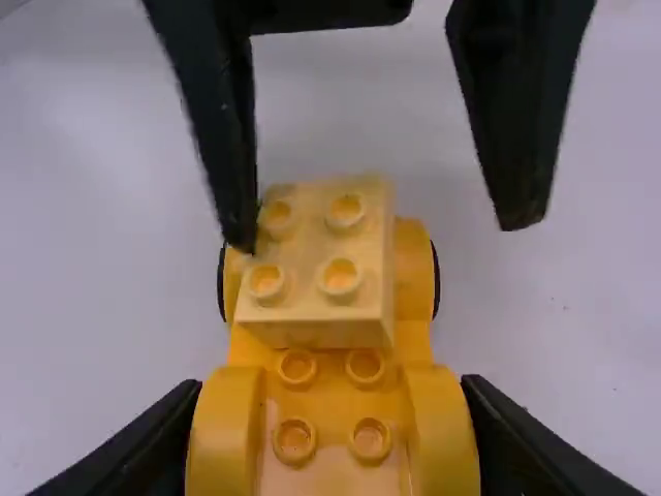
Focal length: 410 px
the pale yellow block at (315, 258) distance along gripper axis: 1.2 centimetres.
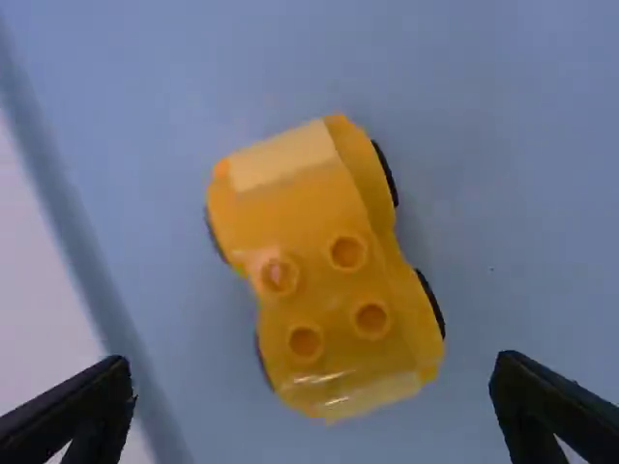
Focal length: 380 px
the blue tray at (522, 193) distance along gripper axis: 6.7 centimetres.
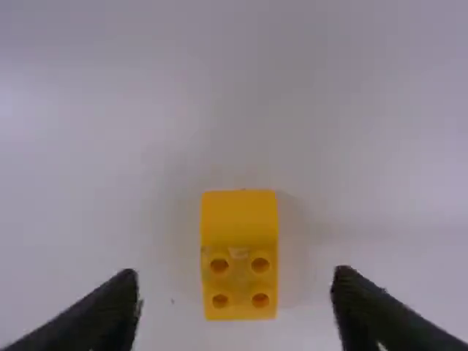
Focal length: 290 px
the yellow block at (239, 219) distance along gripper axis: 2.0 centimetres.
